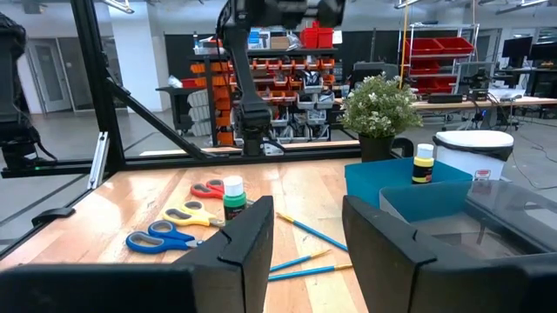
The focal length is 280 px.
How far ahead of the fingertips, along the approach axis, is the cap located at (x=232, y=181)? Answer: 26.0 cm or so.
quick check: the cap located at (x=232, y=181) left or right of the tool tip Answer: My answer: left.
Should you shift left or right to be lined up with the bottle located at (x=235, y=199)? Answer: left
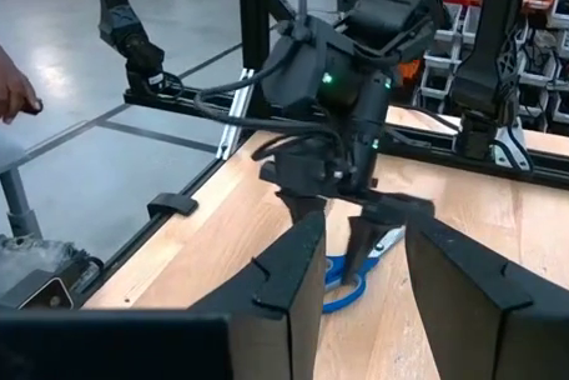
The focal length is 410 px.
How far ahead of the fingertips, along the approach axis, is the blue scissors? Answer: 25.2 cm or so.
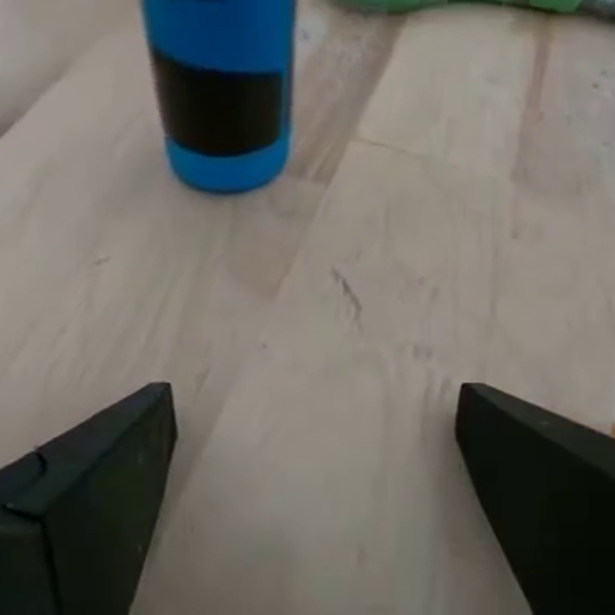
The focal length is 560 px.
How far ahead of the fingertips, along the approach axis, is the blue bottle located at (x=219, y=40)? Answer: 2.8 cm or so.
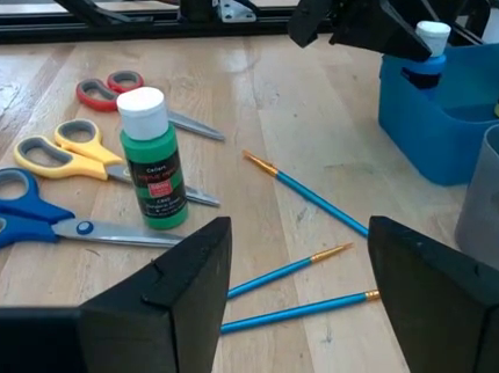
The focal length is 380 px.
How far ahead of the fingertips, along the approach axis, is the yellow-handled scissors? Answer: 20.1 cm or so.
